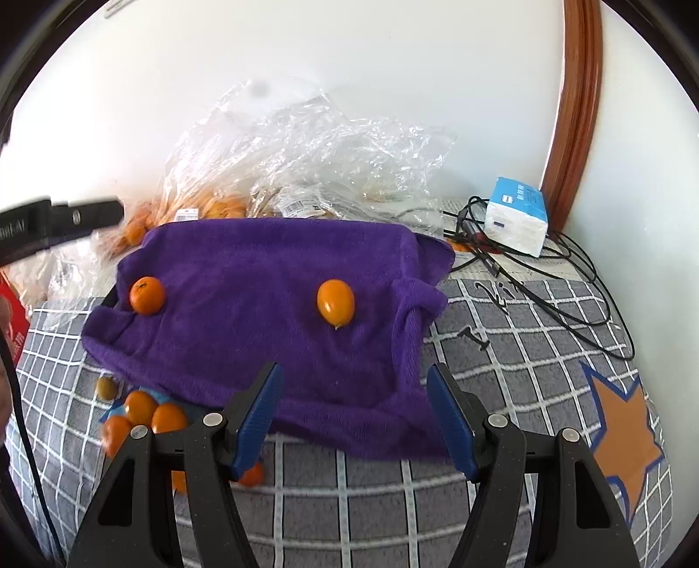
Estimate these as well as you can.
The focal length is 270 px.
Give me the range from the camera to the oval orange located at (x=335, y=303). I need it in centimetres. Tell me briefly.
Depth: 21.5 cm.
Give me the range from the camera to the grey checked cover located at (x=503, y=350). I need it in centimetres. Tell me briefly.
Depth: 20.8 cm.
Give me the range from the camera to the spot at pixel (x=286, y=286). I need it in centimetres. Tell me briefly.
Depth: 25.9 cm.
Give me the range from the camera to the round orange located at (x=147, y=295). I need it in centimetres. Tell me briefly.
Depth: 21.5 cm.
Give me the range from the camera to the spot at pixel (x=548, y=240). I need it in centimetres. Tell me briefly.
Depth: 35.6 cm.
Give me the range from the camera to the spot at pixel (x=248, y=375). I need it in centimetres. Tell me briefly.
Depth: 19.3 cm.
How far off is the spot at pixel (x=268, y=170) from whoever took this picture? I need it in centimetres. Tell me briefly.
About 34.0 cm.
